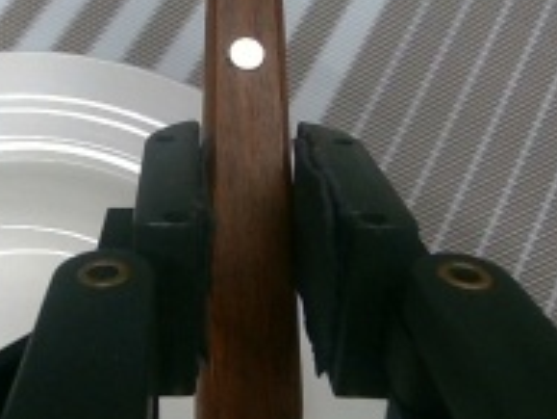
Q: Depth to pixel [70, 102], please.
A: 6.3 in
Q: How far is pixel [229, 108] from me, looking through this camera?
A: 3.8 in
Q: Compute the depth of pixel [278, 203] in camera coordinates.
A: 3.8 in
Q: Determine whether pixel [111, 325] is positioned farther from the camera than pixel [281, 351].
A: no
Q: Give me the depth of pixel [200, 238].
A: 3.1 in
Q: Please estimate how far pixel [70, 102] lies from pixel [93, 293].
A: 4.2 in
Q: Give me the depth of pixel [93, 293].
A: 2.6 in
